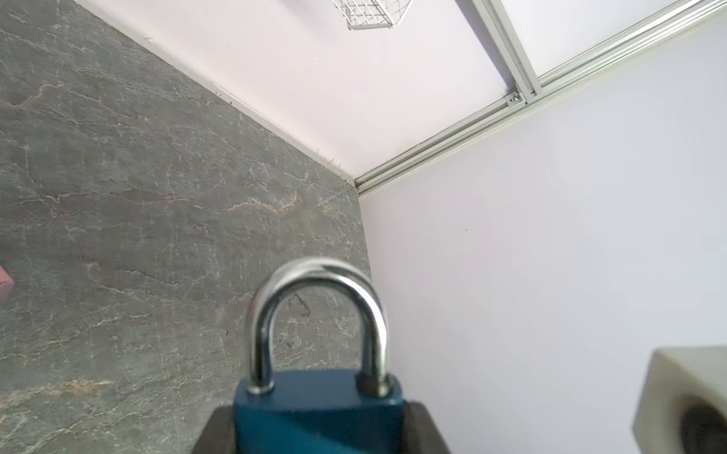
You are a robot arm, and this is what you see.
Q: Okay, pixel x=451, y=396 versus pixel x=173, y=64: which one's closer to the camera?
A: Pixel x=173, y=64
Q: Pixel x=451, y=396 from pixel x=67, y=50, distance in cm?
A: Approximately 74.3 centimeters
Q: Can you tell if pixel x=303, y=273 is closer to the camera than pixel x=67, y=50?
A: Yes
Q: Pixel x=690, y=296 vs pixel x=102, y=330: is the first one farther from the camera?
A: Yes
Q: distance camera pixel x=299, y=358
[cm]
A: Approximately 56.3 centimeters
Q: What's the distance between pixel x=299, y=358 and pixel x=102, y=330 in cm?
A: Approximately 27.7 centimeters
